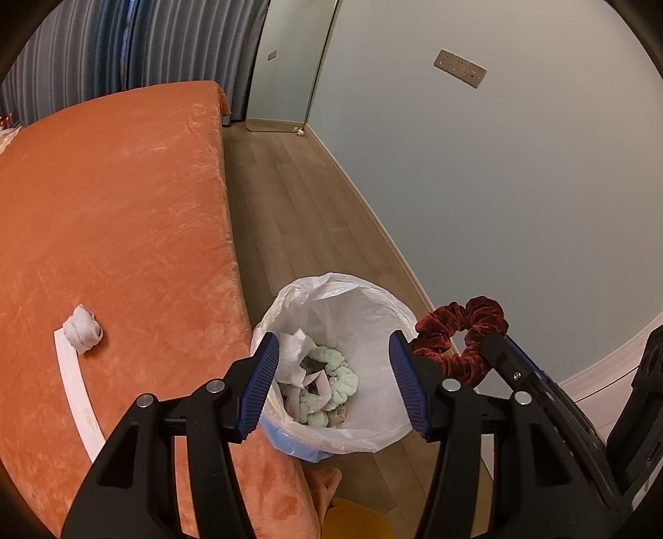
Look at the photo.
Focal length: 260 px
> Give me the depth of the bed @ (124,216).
14.1 in
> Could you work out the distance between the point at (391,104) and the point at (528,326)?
43.9 in
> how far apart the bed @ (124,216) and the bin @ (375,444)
21.7 in
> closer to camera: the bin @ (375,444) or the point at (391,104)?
the bin @ (375,444)
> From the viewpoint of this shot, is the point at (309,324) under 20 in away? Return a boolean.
true
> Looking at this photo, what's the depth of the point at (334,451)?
9.1 in
